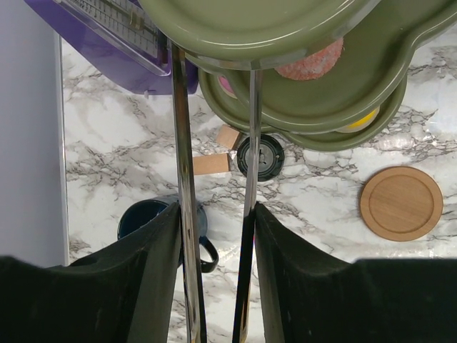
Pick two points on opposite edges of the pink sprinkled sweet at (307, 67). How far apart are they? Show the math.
Physical size ≈ 4.2 cm
Endpoints: (286, 77), (340, 53)
Size in the image = √((340 − 286)² + (77 − 53)²) = 59 px
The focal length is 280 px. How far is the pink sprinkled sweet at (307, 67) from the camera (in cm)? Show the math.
Depth = focal length × physical size ÷ size in the image = 280 × 4.2 ÷ 59 = 19.9 cm
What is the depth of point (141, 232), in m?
0.102
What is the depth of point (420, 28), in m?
0.189
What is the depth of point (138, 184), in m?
0.413
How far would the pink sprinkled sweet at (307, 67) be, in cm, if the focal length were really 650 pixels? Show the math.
Depth = focal length × physical size ÷ size in the image = 650 × 4.2 ÷ 59 = 46.3 cm
